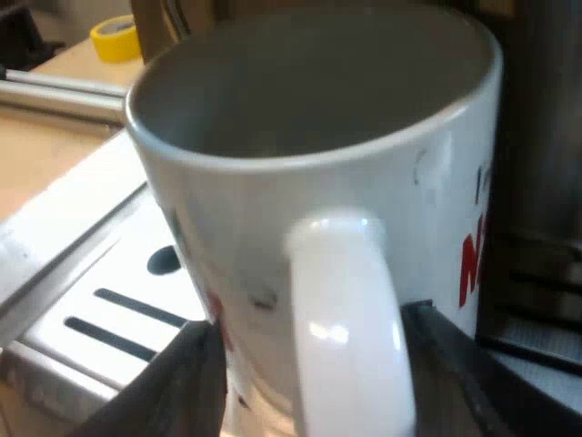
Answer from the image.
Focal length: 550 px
I want to know how far the spot at (484, 248) is from the camera.
Answer:
214 mm
depth from camera for the spot at (343, 336)
Answer:
87 mm
Please tell me the depth of the spot at (245, 72) as seen from the camera.
Answer:
158 mm
Work out how far the spot at (79, 200) is from the camera's viewpoint.
Answer:
289 mm
Looking at this photo, what's the depth of the spot at (121, 141)?
Answer:
332 mm
How far does the camera sit from the spot at (235, 418)?
Answer:
171 mm
